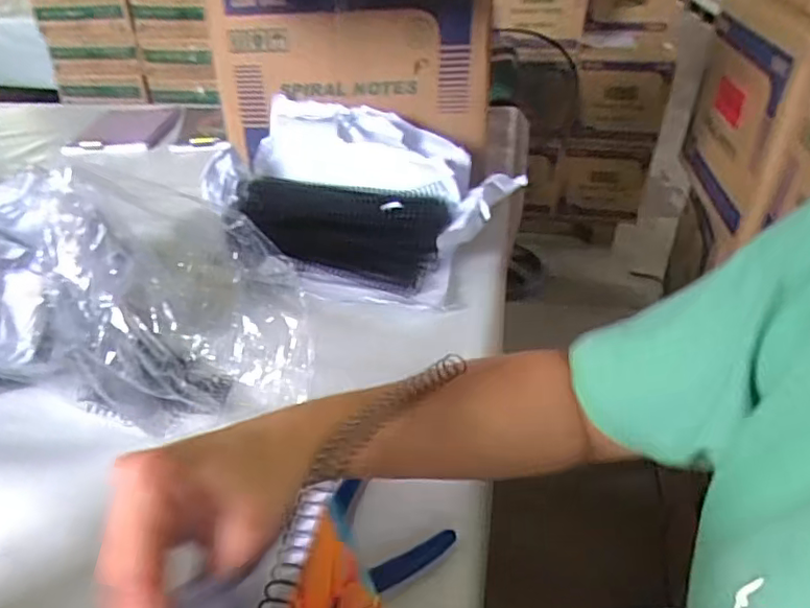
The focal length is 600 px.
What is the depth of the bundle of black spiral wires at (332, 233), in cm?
68.9
